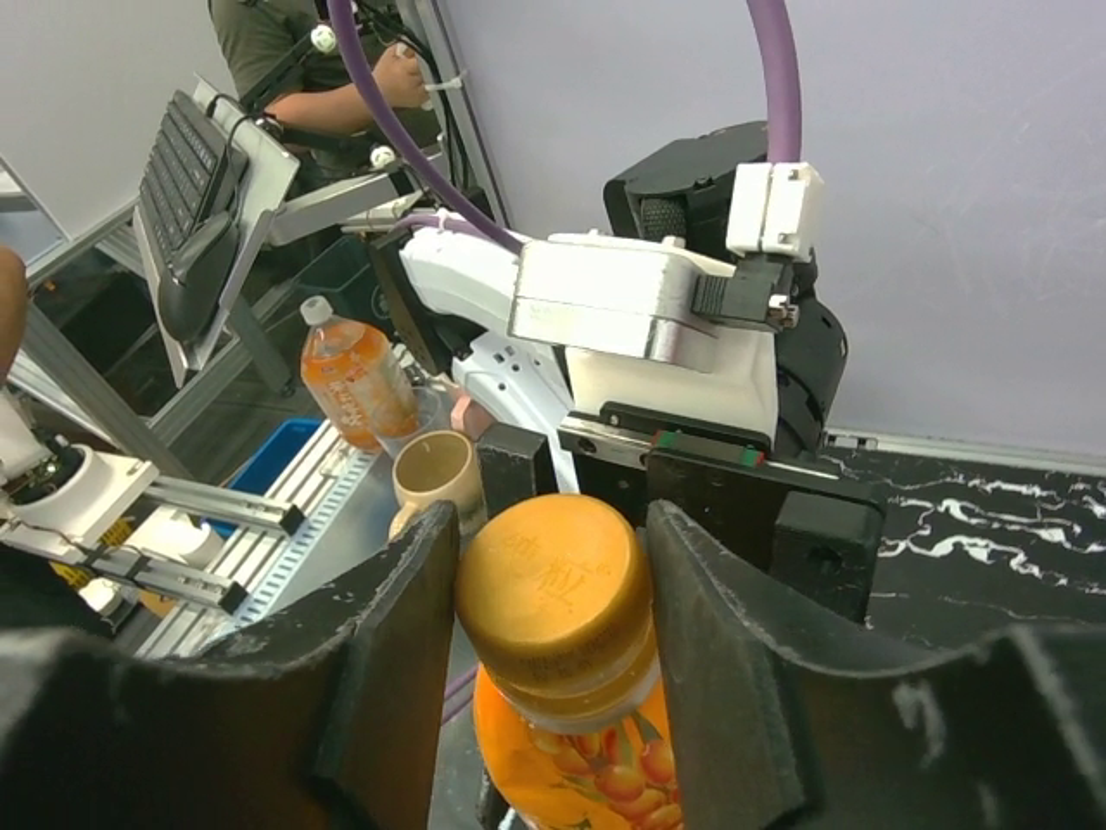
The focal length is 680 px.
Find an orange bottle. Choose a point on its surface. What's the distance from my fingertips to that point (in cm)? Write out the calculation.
Where the fingertips would meet: at (551, 510), depth ≈ 14.9 cm
Orange bottle: at (351, 372), depth ≈ 76.0 cm
Ahead = object depth - fingertip depth = 76.0 - 14.9 = 61.1 cm
Right of the fingertips ≈ -23.2 cm
Down from the fingertips ≈ -7.5 cm
Distance = √(ahead² + right² + down²) = √(61.1² + (-23.2)² + (-7.5)²) = 65.8 cm
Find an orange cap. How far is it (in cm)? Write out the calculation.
Pixel: (555, 592)
Edges: (547, 497), (561, 716)
Span in the image = √((561 - 547)² + (716 - 497)²) = 219 px
True span ≈ 4.4 cm
Distance = focal length · true span / span in the image = 680 · 4.4 / 219 = 13.7 cm
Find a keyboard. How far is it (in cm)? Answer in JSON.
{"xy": [190, 180], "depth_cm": 58.2}
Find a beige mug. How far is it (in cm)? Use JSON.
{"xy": [436, 467], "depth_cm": 70.5}
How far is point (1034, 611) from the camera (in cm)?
52.8
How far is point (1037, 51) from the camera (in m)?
0.457
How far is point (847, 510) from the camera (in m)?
0.164
